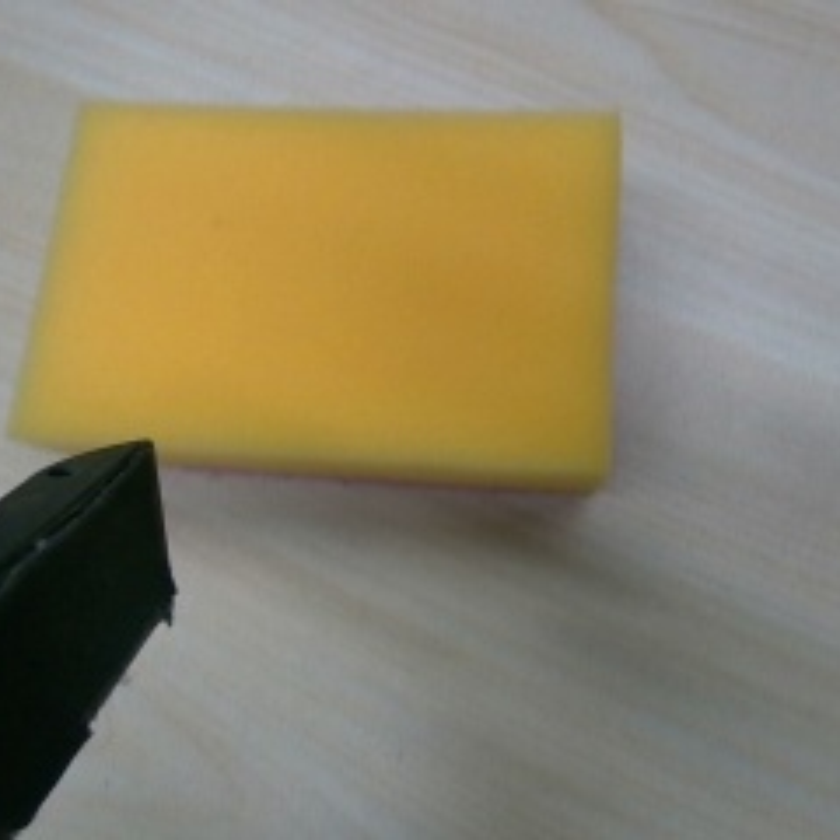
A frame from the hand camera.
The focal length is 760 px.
Q1. Could you tell me the width of the yellow sponge at (x=327, y=306), in cm?
A1. 6.9 cm

Q2. Give me the range from the camera to the yellow sponge at (x=327, y=306). (in cm)
A2. 13.7 cm

Q3. Check the length of the yellow sponge at (x=327, y=306). (in cm)
A3. 10.4 cm

